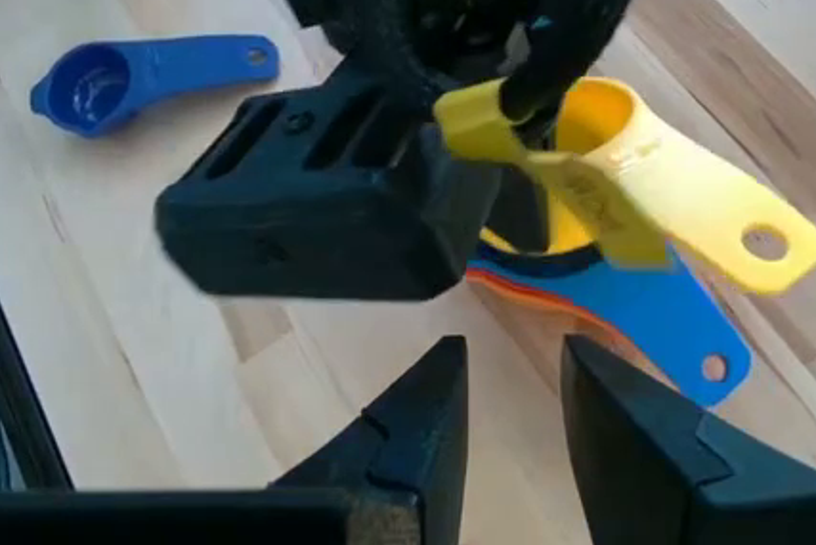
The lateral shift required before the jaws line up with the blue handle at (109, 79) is 21.1 centimetres to the left.
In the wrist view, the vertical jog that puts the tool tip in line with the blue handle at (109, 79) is 2.7 centimetres up.
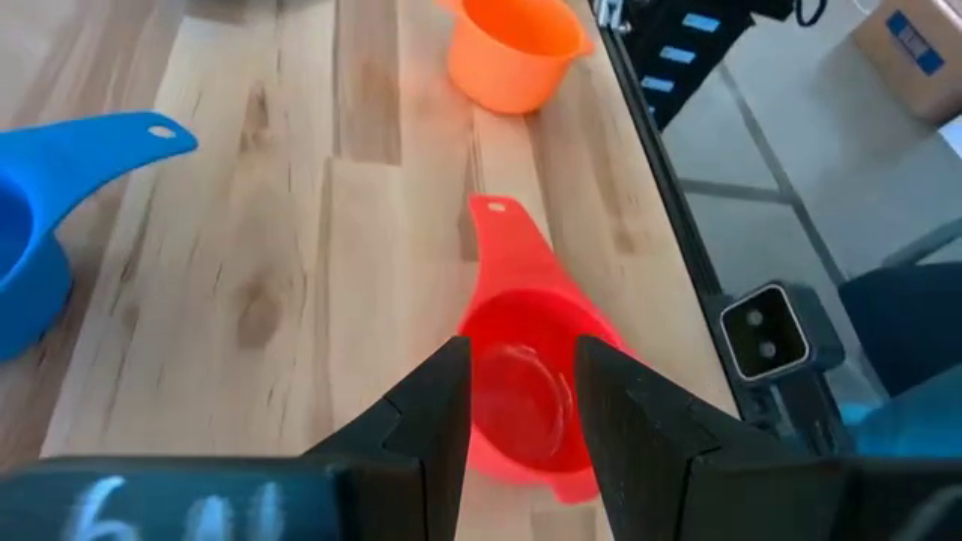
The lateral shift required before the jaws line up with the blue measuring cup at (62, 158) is 16.9 centimetres to the left.
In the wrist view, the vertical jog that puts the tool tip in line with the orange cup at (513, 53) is 8.1 centimetres up.
